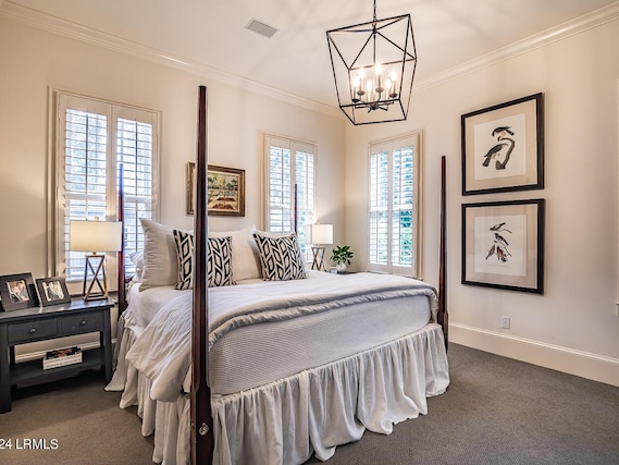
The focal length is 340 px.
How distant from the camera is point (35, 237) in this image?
2929 millimetres

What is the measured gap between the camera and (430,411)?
7.62ft

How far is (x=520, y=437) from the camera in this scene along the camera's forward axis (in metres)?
2.01

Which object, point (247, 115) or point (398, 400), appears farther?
point (247, 115)

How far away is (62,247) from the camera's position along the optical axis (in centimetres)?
302

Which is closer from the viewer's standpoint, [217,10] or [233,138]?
[217,10]

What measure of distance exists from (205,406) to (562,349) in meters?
3.12

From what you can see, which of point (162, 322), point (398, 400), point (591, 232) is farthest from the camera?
point (591, 232)

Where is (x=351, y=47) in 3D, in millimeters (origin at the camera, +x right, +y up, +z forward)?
(423, 1832, 3387)

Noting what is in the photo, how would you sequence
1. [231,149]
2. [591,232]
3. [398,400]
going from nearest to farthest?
[398,400] → [591,232] → [231,149]

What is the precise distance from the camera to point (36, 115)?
2931 millimetres

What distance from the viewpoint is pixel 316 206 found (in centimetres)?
483

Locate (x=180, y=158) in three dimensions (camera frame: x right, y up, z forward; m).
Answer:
(-1.36, 0.78, 3.67)

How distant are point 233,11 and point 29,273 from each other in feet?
8.69

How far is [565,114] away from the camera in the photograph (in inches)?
118

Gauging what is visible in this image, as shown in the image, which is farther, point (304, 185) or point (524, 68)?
point (304, 185)

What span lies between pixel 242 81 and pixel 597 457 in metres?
4.46

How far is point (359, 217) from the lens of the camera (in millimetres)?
4949

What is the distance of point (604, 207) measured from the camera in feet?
9.04

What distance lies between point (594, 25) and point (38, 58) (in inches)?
184

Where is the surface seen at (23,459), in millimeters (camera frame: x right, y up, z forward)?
(-1518, -1202, 1871)

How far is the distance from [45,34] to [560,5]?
4263 mm

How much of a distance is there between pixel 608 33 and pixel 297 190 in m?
3.38
